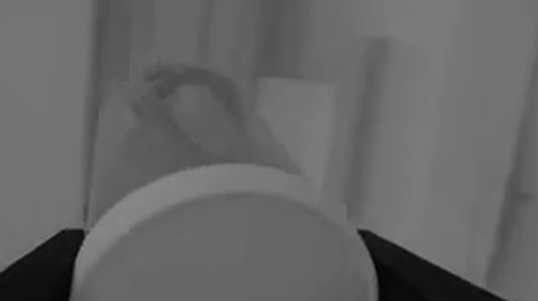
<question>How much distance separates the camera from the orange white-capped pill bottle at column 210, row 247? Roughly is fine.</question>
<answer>0.08 meters</answer>
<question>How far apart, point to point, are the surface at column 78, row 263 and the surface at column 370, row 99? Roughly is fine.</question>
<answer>0.27 meters</answer>
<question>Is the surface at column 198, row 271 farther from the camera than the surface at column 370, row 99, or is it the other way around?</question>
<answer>The surface at column 370, row 99</answer>
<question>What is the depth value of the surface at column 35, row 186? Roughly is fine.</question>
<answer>0.20 meters</answer>
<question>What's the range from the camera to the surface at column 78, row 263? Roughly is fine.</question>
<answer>0.08 meters</answer>
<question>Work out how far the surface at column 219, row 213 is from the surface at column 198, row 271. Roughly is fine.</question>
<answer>0.01 meters</answer>
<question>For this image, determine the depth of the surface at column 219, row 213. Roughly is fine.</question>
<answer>0.08 meters</answer>
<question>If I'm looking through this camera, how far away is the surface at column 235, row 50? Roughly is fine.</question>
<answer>0.34 meters</answer>
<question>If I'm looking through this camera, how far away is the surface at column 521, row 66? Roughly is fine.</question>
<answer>0.34 meters</answer>
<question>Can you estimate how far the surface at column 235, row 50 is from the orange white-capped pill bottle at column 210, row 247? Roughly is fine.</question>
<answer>0.26 meters</answer>
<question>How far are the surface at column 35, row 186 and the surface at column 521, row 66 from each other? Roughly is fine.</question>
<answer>0.25 meters</answer>
